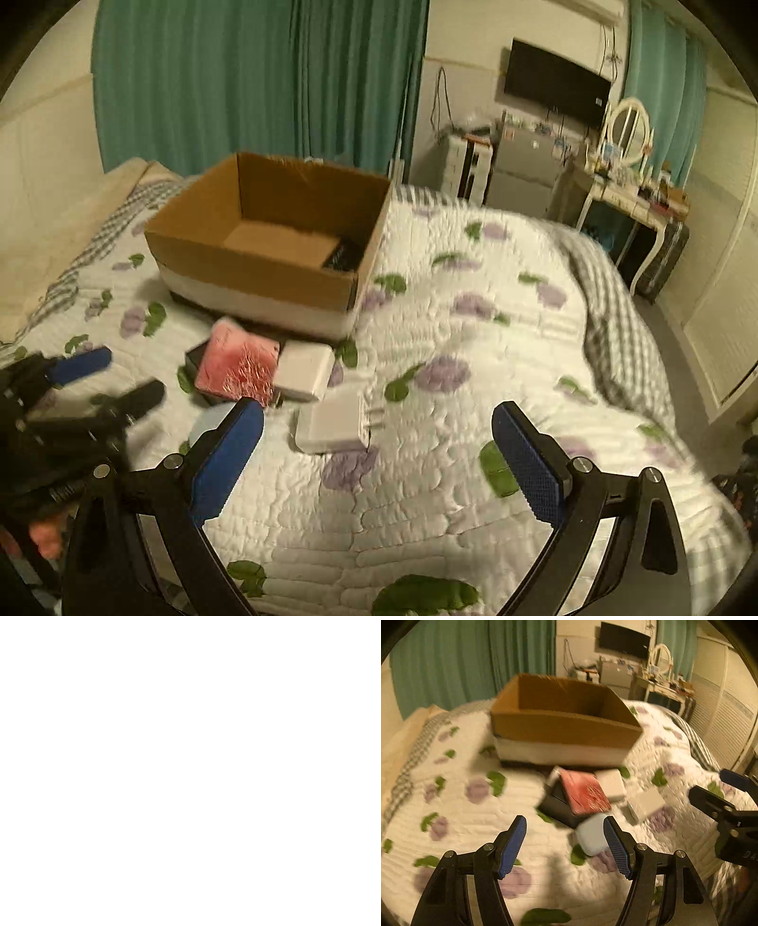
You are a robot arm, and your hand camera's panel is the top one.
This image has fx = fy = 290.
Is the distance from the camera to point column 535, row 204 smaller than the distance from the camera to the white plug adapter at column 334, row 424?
no
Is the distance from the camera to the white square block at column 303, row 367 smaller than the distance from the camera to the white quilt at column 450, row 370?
no
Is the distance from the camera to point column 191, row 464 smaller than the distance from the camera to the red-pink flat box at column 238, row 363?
yes
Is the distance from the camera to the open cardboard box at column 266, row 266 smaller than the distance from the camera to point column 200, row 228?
yes
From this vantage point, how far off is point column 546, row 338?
approx. 27.4 centimetres
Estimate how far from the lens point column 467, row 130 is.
approx. 135.5 centimetres
